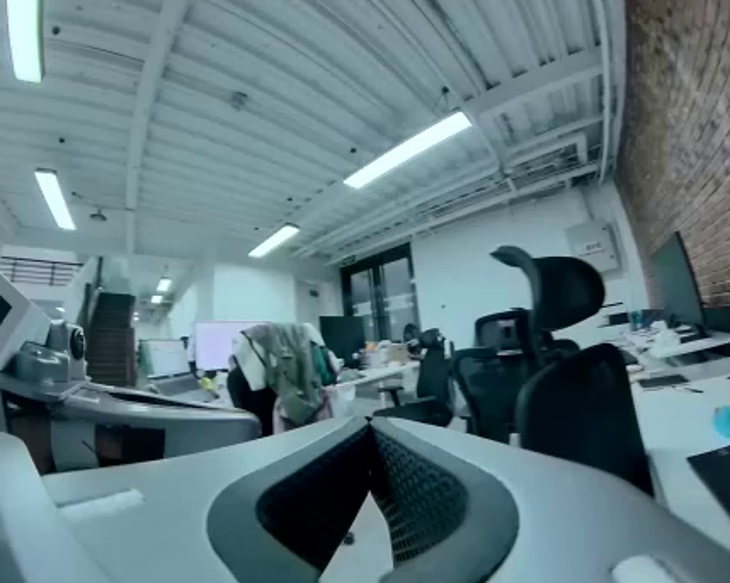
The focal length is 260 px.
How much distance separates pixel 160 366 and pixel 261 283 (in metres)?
2.546

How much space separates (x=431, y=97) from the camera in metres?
1.659

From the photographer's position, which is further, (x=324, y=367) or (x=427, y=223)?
(x=427, y=223)

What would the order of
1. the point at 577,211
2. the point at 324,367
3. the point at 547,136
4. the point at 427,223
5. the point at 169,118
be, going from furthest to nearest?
1. the point at 427,223
2. the point at 577,211
3. the point at 547,136
4. the point at 169,118
5. the point at 324,367

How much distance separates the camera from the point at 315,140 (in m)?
2.014

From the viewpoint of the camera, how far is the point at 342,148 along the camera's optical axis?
7.096ft

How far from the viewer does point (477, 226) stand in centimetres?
314.5

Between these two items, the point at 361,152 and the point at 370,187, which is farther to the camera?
the point at 370,187

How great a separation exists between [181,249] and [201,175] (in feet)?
6.196

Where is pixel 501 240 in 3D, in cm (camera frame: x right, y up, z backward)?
(169.1, 63.2, -294.6)

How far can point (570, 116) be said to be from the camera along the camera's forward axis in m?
1.667

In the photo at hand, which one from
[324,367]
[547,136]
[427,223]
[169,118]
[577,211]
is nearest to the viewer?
[324,367]

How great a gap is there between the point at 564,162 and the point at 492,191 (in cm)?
87.3

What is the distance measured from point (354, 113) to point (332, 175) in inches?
33.14

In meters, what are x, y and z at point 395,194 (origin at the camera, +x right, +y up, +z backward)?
(0.367, 1.172, -2.984)

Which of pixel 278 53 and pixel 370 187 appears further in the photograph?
pixel 370 187

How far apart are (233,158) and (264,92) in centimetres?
79.7

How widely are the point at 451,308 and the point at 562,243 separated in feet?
5.186

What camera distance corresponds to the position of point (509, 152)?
82.59 inches

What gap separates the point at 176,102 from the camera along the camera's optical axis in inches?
53.64

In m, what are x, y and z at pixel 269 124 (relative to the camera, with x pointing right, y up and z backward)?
(-0.768, 1.327, -1.783)

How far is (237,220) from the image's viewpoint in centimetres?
312.8

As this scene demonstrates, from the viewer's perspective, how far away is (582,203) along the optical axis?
2302mm
